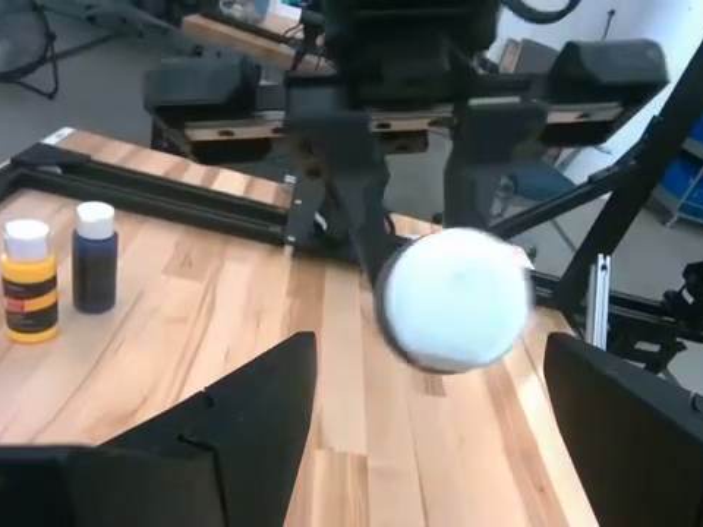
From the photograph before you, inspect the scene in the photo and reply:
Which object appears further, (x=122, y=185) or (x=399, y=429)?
(x=122, y=185)

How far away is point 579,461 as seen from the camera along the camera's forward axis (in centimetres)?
8.7

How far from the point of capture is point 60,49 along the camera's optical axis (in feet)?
11.72

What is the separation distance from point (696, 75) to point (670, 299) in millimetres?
401

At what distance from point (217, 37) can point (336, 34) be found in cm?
174.5

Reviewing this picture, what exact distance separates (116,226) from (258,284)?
17.8cm

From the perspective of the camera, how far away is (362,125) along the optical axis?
6.36 inches

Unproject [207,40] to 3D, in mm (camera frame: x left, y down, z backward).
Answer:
(495, -776, -1700)

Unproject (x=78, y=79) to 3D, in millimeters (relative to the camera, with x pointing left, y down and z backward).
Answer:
(1731, -1173, -3197)

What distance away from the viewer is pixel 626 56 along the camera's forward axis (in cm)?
16.1

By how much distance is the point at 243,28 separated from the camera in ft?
5.87

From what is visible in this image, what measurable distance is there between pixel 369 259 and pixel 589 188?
0.53 metres

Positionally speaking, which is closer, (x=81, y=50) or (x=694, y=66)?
(x=694, y=66)

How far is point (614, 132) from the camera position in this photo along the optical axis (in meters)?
0.19

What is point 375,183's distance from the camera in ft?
0.55

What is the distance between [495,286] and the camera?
0.09m

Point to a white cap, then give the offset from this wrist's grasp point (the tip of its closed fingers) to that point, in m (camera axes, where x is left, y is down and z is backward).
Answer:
(456, 297), offset (0.002, -0.014, 0.022)

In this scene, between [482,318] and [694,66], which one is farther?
[694,66]
